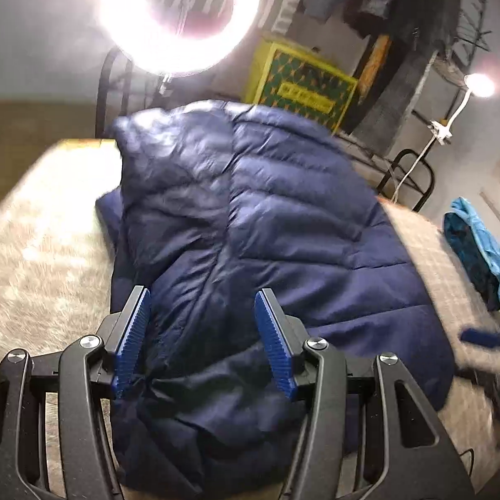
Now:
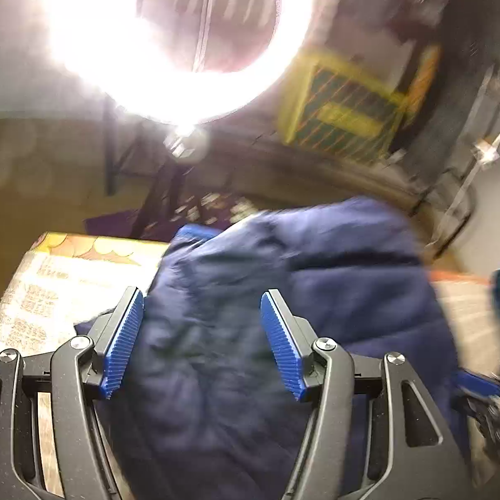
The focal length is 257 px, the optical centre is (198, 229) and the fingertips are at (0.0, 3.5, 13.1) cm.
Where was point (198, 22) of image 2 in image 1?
[180, 12]
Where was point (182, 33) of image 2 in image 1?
[168, 17]
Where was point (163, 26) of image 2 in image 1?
[155, 10]
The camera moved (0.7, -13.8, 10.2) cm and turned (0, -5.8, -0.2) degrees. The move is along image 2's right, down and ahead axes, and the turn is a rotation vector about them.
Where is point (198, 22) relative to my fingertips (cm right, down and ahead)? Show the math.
Same point in image 1: (180, 12)
Lens distortion: too large to triangulate
Depth by eye ≈ 18.7 cm
Right of the camera ≈ 0.0 cm
Down from the camera ≈ -19.8 cm
Offset = (right, down, depth) - fingertips = (0.0, -19.8, 18.7) - (0.0, 3.5, 13.1) = (0.0, -23.3, 5.6) cm
Is that point where the fingertips would close? no
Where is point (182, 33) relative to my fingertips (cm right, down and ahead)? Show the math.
Same point in image 1: (168, 17)
Lens distortion: too large to triangulate
Depth by eye ≈ 18.9 cm
Right of the camera ≈ -1.5 cm
Down from the camera ≈ -18.3 cm
Offset = (right, down, depth) - fingertips = (-1.5, -18.3, 18.9) - (0.0, 3.5, 13.1) = (-1.5, -21.8, 5.8) cm
Is that point where the fingertips would close? no
